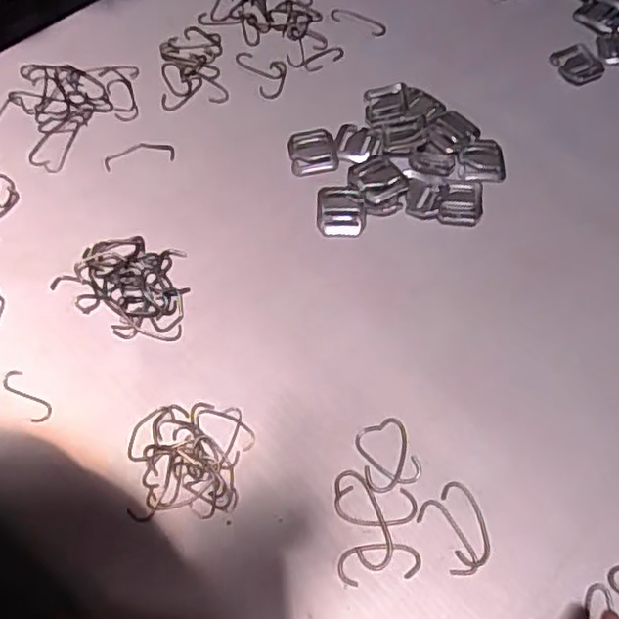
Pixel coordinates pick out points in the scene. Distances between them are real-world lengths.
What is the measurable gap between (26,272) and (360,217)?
203 mm

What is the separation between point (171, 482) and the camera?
332 millimetres

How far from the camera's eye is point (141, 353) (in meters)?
0.36

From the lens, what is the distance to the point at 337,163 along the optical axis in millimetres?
422

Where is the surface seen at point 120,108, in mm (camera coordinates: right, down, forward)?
(-131, -141, 444)

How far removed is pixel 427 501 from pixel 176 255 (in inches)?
7.98

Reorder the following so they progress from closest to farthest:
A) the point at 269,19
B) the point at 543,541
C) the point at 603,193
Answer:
the point at 543,541 < the point at 603,193 < the point at 269,19

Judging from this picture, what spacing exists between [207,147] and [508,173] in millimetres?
203

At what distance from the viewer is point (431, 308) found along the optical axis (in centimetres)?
38.2

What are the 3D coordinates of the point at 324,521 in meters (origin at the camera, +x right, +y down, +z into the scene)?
(0.008, 0.106, 0.325)

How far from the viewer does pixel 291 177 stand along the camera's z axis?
42.3 centimetres

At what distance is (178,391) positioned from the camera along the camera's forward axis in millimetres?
353

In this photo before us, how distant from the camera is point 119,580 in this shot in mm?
307

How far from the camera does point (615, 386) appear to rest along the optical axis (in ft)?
1.19

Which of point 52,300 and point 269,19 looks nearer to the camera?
point 52,300

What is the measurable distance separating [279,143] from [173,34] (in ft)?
0.44

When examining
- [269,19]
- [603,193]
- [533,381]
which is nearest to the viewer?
[533,381]

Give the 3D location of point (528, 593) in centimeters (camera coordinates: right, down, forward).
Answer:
(10.5, 13.6, 30.9)

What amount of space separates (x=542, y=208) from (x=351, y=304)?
14.4cm

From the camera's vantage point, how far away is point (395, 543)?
0.32 m

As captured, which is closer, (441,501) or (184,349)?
(441,501)

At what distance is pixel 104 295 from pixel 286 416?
0.421 ft

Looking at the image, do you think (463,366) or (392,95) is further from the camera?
(392,95)
